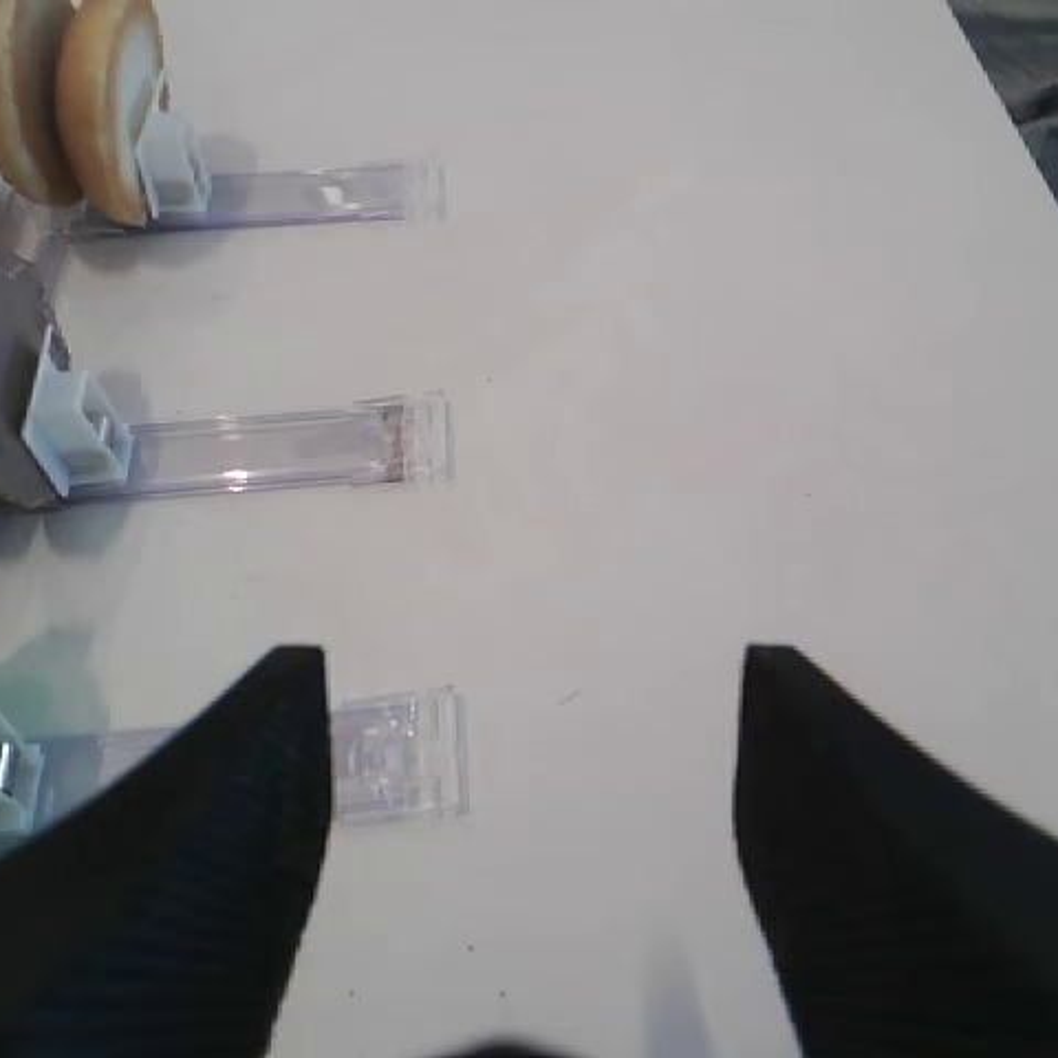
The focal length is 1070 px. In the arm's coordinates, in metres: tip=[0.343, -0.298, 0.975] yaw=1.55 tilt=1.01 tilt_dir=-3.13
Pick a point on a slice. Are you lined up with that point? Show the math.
Slice: pixel (12, 34)
Going straight down, the gripper lands at: (556, 1028)
Offset right in the picture ≈ -0.164 m
Offset up in the picture ≈ 0.263 m
Picture right, in the arm's axes = (cos(yaw), sin(yaw)) = (cos(1.55), sin(1.55)) = (0.021, 1.000)
Picture up, in the arm's axes = (-sin(yaw), cos(yaw)) = (-1.000, 0.021)
Move = offset right * picture right + offset up * picture up = -0.164 * (0.021, 1.000) + 0.263 * (-1.000, 0.021) = (-0.266, -0.158) m
New position = tip + move = (0.343, -0.298) + (-0.266, -0.158) = (0.077, -0.456) m
Distance to move = sqrt((-0.266)^2 + (-0.158)^2) = 0.309 m
Lined up (within 0.02 m)? 0.309 >= 0.02, so no
